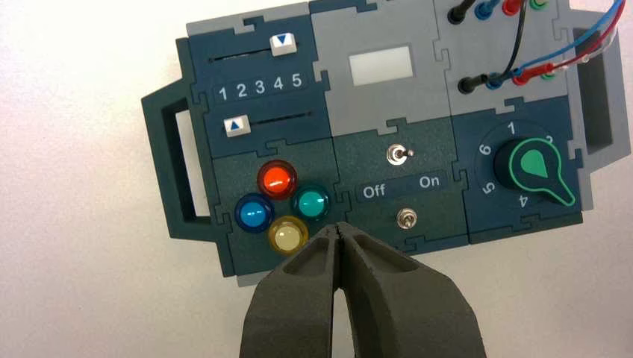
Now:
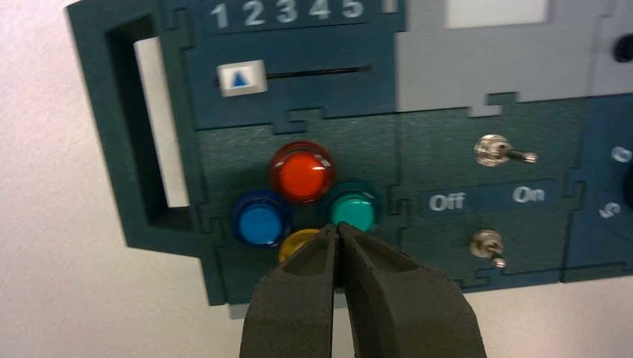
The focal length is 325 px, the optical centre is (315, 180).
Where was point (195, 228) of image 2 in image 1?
[213, 221]
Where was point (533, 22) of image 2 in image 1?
[405, 77]
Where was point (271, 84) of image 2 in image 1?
[253, 128]
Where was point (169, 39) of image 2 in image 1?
[195, 109]
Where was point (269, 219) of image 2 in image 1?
[259, 211]
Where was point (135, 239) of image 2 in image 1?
[175, 232]
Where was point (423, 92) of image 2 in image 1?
[346, 123]
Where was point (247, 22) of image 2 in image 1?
[239, 95]
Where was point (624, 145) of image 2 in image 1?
[484, 143]
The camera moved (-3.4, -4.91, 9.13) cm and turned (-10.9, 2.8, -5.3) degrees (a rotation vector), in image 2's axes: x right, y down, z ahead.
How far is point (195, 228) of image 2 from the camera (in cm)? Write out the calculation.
In image 1: (213, 221)
Lens distortion: small
Without the rotation = (213, 221) rotated by (10.9, -2.8, 5.3) degrees = (195, 149)
Disparity in y = 149 - 228 = -79 px
Pixels from centre = 149 - 180 = -31 px
Depth = (focal length · move down - pixels from centre · move ahead) / disparity = (325 · (-4.91) - (-31) · 9.13) / (-79) = (-1595.75 - (-283.03)) / (-79) = -1312.72 / (-79) = 16.6 cm
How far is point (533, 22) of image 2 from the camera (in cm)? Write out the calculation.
In image 1: (405, 77)
Lens distortion: small
Without the rotation = (405, 77) rotated by (10.9, -2.8, 5.3) degrees = (407, 15)
Disparity in x = 407 - 533 = -126 px
Pixels from centre = 407 - 315 = 92 px
Depth = (focal length · move right - pixels from centre · move ahead) / disparity = (325 · (-3.4) - 92 · 9.13) / (-126) = (-1105 - 839.96) / (-126) = -1944.96 / (-126) = 15.4 cm
